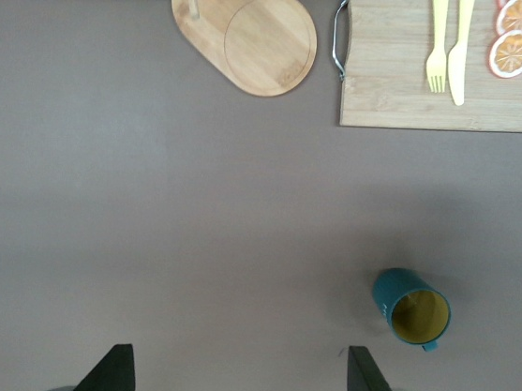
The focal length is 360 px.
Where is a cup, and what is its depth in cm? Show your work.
Pixel: (417, 313)
Edge pixels: (376, 280), (442, 334)
Span in the image = √((442 − 376)² + (334 − 280)²) = 85 px
Actual span ≈ 11.7 cm
Distance = focal length × actual span / span in the image = 360 × 11.7 / 85 = 49.6 cm
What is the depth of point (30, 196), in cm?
56.1
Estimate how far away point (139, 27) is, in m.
0.512
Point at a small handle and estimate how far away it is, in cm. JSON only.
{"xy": [342, 77], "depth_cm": 50.7}
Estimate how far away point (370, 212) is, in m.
0.552
